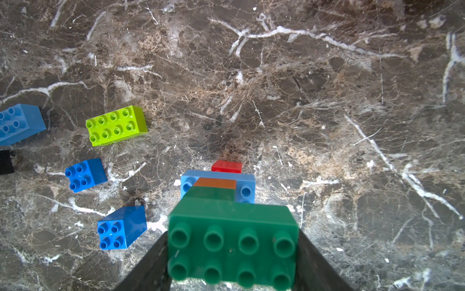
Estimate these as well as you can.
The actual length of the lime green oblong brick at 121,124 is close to seven centimetres.
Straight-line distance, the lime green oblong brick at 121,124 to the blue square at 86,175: eight centimetres.
